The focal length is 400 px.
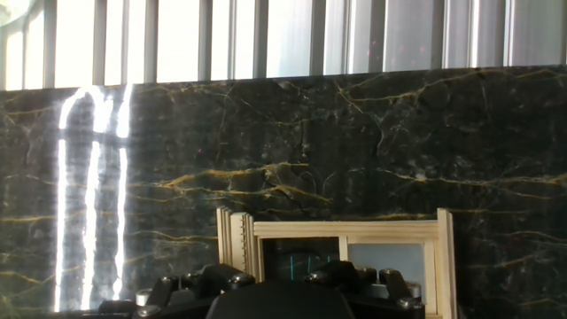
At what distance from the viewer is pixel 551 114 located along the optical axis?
25.5 centimetres

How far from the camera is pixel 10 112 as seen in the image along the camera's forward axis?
0.984 ft

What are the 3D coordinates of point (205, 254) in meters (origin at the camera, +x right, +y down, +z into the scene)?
(-0.057, 0.070, 0.283)

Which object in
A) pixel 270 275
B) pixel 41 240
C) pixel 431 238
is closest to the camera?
pixel 431 238

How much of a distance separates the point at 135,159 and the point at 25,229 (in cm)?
10.1

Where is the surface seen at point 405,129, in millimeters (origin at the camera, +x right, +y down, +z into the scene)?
(79, -17, 266)

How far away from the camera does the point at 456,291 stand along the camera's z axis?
0.263 m

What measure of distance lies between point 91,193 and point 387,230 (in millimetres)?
211

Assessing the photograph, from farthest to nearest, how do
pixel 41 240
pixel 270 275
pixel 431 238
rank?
pixel 41 240 → pixel 270 275 → pixel 431 238

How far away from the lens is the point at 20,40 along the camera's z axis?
0.301 m

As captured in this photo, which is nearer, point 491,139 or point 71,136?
point 491,139

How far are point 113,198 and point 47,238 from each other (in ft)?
0.198

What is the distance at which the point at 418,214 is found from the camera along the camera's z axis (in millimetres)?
266

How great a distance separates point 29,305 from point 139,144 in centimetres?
14.8

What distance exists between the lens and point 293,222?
0.263m

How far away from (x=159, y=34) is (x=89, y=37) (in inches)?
2.10

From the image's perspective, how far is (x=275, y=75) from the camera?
0.278 meters

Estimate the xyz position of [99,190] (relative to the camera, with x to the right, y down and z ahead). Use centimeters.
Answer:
(-13.6, 2.5, 29.2)

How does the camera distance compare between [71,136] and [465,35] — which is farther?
[71,136]

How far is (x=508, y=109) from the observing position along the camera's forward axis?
0.258m

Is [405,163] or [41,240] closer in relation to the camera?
[405,163]

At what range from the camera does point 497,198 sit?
0.259m

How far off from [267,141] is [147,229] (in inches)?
4.23
